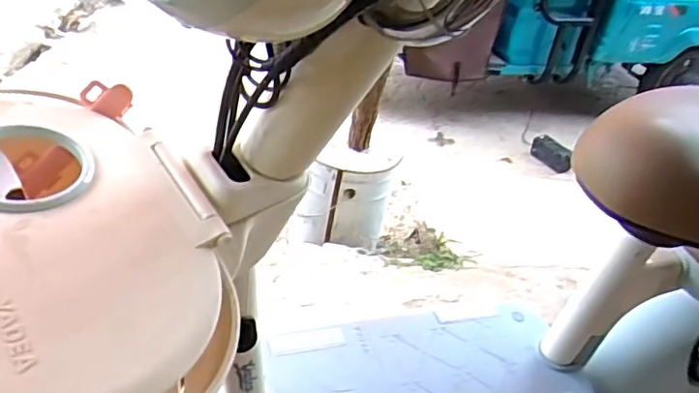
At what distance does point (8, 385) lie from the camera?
0.30m

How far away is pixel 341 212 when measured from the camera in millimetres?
1578

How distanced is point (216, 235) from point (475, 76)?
2204mm

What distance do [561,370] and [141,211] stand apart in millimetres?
676

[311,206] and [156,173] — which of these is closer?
[156,173]

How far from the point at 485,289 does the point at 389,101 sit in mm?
1512

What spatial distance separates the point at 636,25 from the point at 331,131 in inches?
94.15

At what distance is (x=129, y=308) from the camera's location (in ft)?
1.17

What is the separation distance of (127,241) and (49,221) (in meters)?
0.05

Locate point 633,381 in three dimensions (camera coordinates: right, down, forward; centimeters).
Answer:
(43.8, 28.6, 92.8)

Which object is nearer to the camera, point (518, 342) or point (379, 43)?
point (379, 43)

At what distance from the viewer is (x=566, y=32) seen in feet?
8.41

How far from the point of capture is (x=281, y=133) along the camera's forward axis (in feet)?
1.46

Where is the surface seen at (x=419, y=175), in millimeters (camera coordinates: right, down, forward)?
(256, -76, 2197)

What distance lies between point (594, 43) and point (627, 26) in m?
0.14

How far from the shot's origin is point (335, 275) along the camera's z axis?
1410mm

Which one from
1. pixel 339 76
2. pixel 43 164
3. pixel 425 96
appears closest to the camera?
pixel 339 76

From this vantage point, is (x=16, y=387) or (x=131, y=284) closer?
(x=16, y=387)

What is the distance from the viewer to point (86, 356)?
0.33 metres

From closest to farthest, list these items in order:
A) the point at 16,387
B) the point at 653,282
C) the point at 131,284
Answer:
the point at 16,387, the point at 131,284, the point at 653,282

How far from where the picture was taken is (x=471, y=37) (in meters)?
2.38

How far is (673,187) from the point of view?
0.65 m

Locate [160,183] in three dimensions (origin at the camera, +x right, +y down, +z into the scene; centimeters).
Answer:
(-13.5, -0.9, 42.8)
